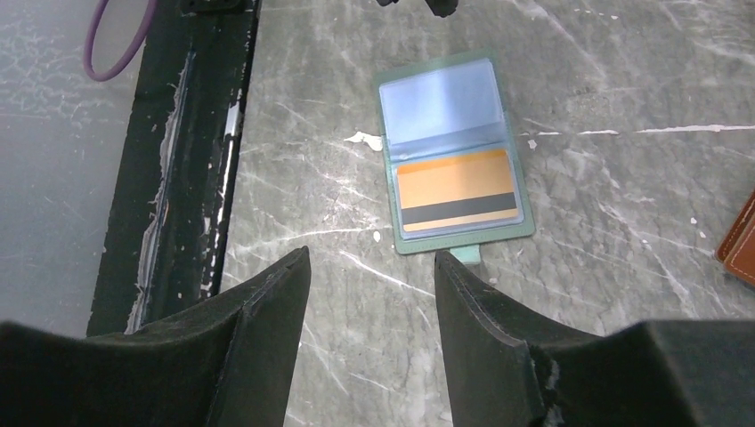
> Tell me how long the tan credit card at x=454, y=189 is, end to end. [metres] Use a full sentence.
Along its longest axis, the tan credit card at x=454, y=189 measures 0.088 metres.
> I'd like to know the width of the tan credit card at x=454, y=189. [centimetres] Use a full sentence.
Edge to edge, the tan credit card at x=454, y=189 spans 5.3 centimetres.
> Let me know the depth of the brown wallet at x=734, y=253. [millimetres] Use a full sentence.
From the viewpoint of this photo, the brown wallet at x=734, y=253 is 244 millimetres away.
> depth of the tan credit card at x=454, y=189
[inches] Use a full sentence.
The estimated depth of the tan credit card at x=454, y=189 from the camera is 11.7 inches.
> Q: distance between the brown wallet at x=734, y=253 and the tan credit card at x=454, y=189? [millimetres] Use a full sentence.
The direct distance between the brown wallet at x=734, y=253 and the tan credit card at x=454, y=189 works out to 184 millimetres.
